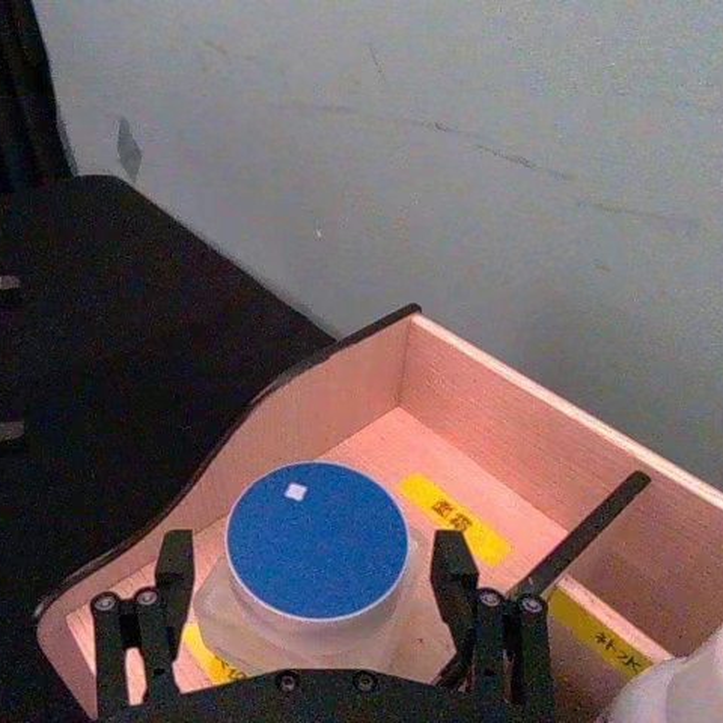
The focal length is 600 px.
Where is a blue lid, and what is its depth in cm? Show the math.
Location: (317, 533)
Edges: (226, 540), (407, 540)
Size in the image = 407 - 226 = 181 px
True size ~ 4.6 cm
Depth = focal length * true size / size in the image = 600 * 4.6 / 181 = 15.2 cm
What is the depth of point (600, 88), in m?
0.24
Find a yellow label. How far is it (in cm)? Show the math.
Location: (442, 508)
Edges: (404, 479), (503, 557)
Size in the image = sqrt((503 - 404)**2 + (557 - 479)**2) = 126 px
True size ~ 5.0 cm
Depth = focal length * true size / size in the image = 600 * 5.0 / 126 = 23.8 cm
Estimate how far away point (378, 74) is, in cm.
32.7
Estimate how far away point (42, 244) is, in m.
0.60
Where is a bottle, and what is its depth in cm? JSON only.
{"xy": [719, 684], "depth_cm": 9.5}
